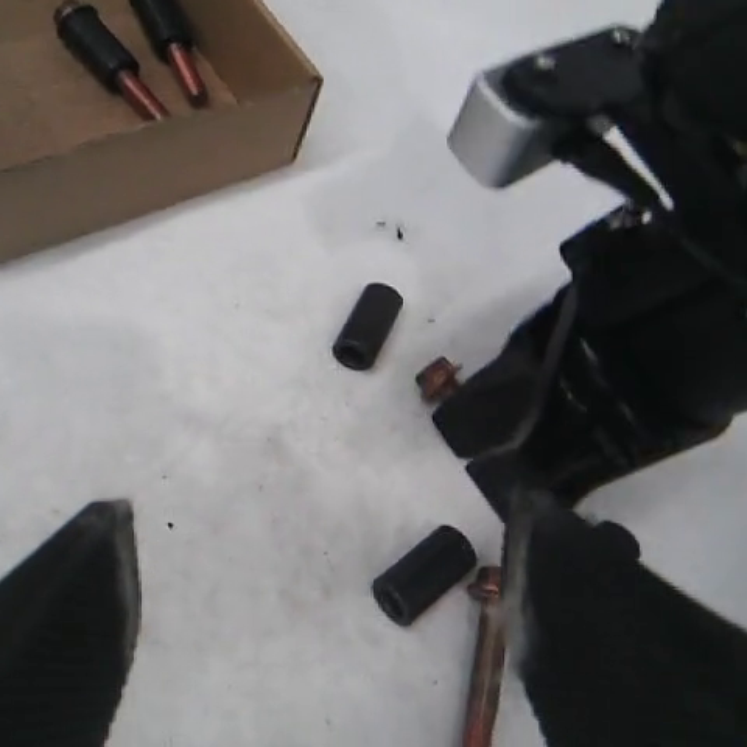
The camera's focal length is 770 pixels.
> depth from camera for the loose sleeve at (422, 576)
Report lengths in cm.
Around 24.5cm.
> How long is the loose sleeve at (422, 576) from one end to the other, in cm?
Around 3.6cm.
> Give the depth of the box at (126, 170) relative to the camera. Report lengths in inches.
Around 10.9in.
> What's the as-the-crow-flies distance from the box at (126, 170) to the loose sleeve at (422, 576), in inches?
Around 6.8in.
